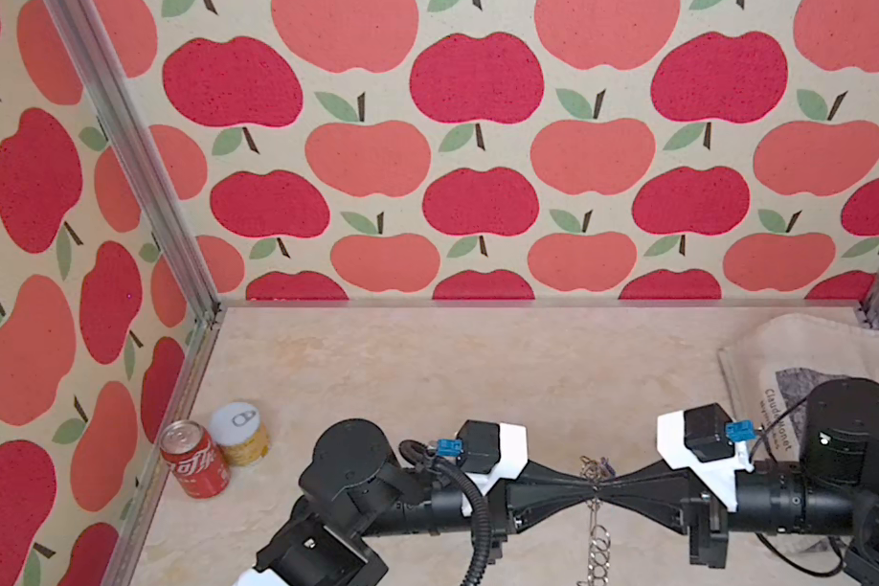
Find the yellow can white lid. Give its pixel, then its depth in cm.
(237, 427), 101.2 cm
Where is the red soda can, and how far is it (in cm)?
(199, 464), 93.1 cm
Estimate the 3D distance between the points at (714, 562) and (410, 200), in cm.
78.5
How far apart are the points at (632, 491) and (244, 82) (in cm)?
79.6
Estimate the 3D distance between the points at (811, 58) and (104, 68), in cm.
95.4
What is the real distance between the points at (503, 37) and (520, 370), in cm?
49.6
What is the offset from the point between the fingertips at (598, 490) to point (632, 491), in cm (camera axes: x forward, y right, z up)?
-2.5, 2.3, 0.4
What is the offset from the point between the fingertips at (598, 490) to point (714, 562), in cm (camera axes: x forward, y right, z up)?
-3.7, 8.5, -5.0
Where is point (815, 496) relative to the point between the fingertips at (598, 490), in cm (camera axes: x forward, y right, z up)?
-6.6, 15.1, 0.7
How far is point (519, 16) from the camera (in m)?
0.921
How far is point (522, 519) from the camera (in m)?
0.598
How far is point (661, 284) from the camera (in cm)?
124.9
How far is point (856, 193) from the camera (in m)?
1.107
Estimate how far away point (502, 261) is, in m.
1.225
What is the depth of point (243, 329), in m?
1.212
